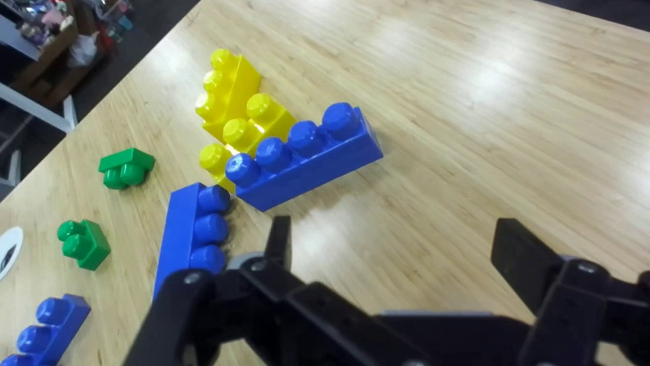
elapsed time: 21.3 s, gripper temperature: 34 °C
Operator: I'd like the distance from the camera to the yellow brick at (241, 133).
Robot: 336mm
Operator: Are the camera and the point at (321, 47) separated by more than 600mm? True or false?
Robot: false
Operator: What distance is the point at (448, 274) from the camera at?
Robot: 247mm
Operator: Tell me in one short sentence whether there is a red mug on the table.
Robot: No, there is no red mug on the table.
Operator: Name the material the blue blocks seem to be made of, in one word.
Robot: Plastic
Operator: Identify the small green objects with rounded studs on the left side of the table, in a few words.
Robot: Toy building blocks
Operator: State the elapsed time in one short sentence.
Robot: The elapsed time is 21.3 s.
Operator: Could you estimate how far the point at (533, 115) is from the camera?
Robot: 269mm
